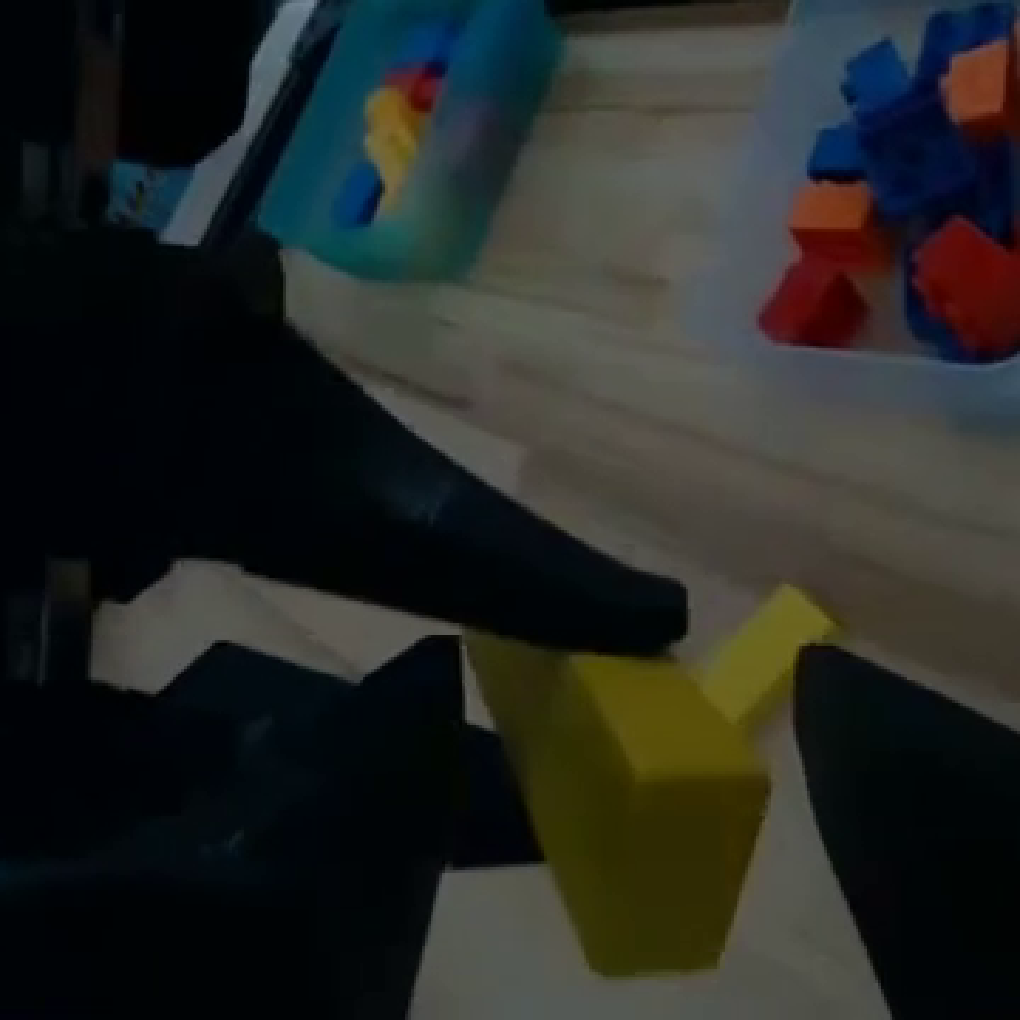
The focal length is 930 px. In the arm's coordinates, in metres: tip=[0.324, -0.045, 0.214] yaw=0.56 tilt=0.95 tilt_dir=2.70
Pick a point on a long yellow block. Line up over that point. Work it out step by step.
Long yellow block: pixel (627, 789)
Where the gripper would land: (643, 673)
Offset right in the picture ≈ 0.005 m
Offset up in the picture ≈ -0.015 m
Picture right, in the arm's axes = (cos(yaw), sin(yaw)) = (cos(0.56), sin(0.56)) = (0.847, 0.531)
Picture up, in the arm's axes = (-sin(yaw), cos(yaw)) = (-0.531, 0.847)
Move = offset right × picture right + offset up × picture up = 0.005 × (0.847, 0.531) + (-0.015) × (-0.531, 0.847) = (0.012, -0.010) m
Goal = tip + move = (0.324, -0.045) + (0.012, -0.010) = (0.336, -0.055) m
Length of the move = √(0.012² + (-0.010)²) = 0.016 m
Lined up before the move (within 0.02 m)? 0.016 < 0.02, so yes
